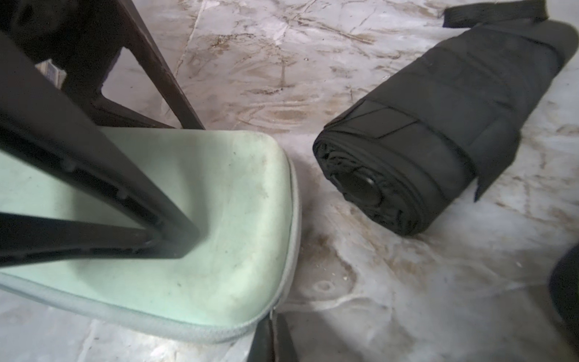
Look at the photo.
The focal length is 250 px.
From the camera's point of view, how much farther is the spot at (560, 127) than the spot at (308, 230)? 2.2cm.
How far off is the spot at (298, 84) from whoever took this picture? 19.1cm.
Say which is more distant from the camera: the spot at (555, 153) or the spot at (483, 148). The spot at (555, 153).
What's the range from the camera to the spot at (431, 108)? 11.7cm.
Checking: how far is the spot at (388, 91) from my camera right now? 12.9cm.
Not the pixel distance, the real one: how far is the spot at (431, 108) from the spot at (555, 153)? 8.3cm.
distance the spot at (388, 91) and the spot at (308, 230) 7.7cm.
What's the length of the vector from the spot at (298, 84) to the spot at (560, 127)? 15.6cm.
